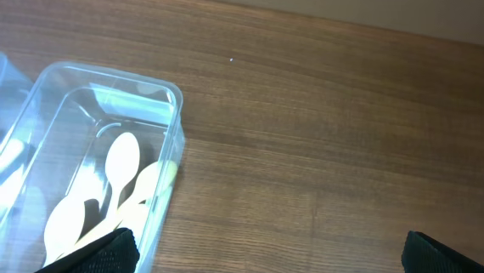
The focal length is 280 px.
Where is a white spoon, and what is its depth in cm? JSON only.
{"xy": [123, 154], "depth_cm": 31.5}
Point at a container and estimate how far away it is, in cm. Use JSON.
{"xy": [100, 103], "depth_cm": 31.5}
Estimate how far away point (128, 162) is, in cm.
31.3
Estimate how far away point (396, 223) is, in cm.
35.2
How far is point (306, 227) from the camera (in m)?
0.335
